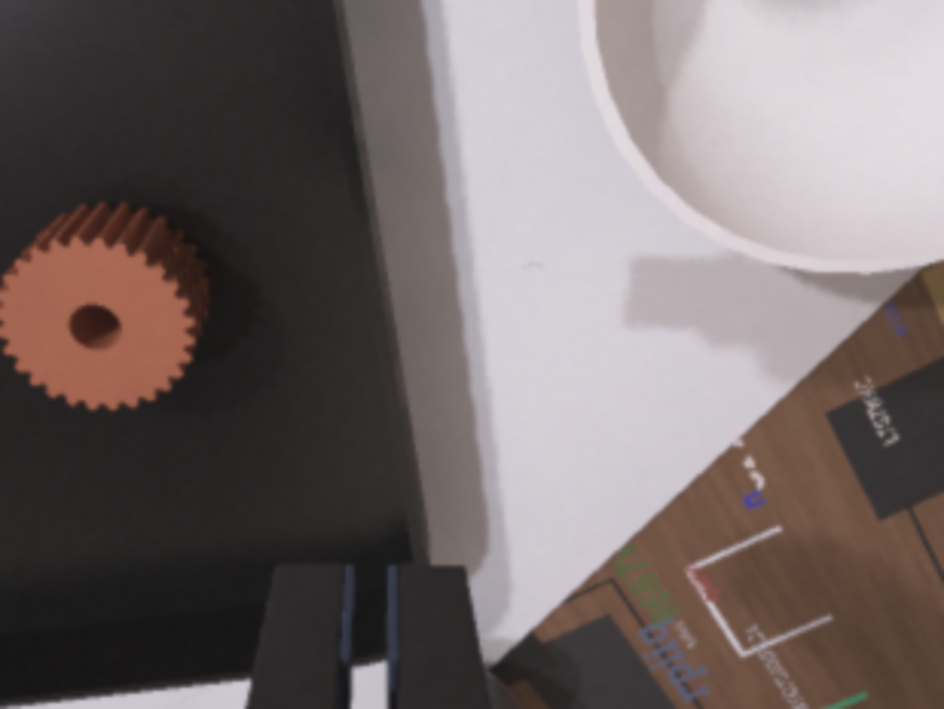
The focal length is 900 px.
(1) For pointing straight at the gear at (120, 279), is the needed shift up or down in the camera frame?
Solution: up
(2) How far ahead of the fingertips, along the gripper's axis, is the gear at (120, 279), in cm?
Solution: 8.8
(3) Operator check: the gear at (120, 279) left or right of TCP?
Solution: left
